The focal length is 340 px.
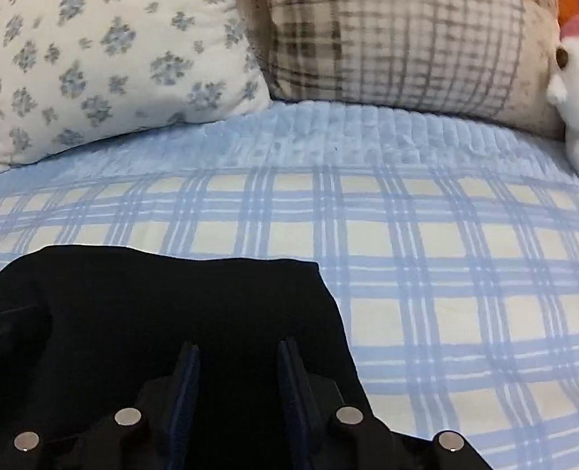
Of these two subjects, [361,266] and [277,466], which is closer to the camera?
[277,466]

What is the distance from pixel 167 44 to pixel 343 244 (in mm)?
251

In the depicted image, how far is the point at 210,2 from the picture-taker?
287 mm

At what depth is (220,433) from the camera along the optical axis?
9.9 centimetres

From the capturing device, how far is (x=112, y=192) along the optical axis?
0.877 ft

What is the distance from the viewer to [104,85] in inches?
11.08

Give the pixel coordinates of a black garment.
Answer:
(186, 303)

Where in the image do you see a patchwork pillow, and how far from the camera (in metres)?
[397,9], 0.254 metres

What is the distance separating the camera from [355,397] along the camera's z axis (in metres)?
0.108

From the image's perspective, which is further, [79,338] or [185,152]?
[185,152]

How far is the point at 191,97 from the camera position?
0.311 m

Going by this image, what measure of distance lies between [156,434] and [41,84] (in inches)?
14.83

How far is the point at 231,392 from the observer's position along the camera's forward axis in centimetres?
10.8

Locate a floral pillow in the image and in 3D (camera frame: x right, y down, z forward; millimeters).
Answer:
(114, 25), at (-161, -213, 258)

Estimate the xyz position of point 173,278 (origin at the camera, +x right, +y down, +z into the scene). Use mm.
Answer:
(-49, 18, 138)

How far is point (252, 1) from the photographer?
1.027 feet

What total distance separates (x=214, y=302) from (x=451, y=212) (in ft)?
0.598

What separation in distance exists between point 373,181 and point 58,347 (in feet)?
0.757

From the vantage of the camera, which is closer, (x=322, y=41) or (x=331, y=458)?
(x=331, y=458)

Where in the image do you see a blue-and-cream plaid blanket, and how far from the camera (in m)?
[492, 286], 0.182 m

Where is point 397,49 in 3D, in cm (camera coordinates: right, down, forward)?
(10.8, -17.8, 28.1)
